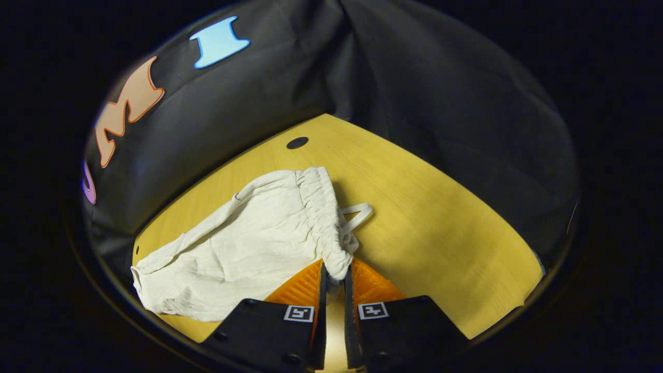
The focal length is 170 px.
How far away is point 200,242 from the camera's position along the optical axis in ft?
0.684

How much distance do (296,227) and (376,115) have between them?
521mm

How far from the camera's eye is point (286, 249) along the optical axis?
176mm

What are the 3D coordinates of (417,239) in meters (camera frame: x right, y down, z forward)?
(0.091, 0.059, 0.155)

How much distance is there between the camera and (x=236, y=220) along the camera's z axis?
221mm

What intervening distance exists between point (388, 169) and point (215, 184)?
42.3 cm

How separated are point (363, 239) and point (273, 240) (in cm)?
10.8

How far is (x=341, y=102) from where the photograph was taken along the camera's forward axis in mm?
483

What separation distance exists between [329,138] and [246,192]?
22.9cm

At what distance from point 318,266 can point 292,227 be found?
7.8 cm

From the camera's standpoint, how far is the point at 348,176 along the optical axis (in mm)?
253

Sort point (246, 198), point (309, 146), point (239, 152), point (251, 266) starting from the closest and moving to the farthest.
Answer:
point (251, 266) → point (246, 198) → point (309, 146) → point (239, 152)

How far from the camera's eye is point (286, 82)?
1.193 ft

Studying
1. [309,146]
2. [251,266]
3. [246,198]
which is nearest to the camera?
[251,266]

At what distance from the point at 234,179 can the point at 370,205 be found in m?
0.325

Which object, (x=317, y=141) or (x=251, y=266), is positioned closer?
(x=251, y=266)

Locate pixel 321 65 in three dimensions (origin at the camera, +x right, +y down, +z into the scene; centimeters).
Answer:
(-3.2, -43.2, 36.8)

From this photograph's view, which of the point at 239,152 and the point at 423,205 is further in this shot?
the point at 239,152

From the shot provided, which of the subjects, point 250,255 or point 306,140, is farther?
point 306,140

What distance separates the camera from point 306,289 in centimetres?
8.6

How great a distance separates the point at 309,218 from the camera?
0.583 feet

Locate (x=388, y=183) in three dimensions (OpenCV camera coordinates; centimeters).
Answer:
(7.8, -1.1, 22.1)

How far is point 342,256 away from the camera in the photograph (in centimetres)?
12.2
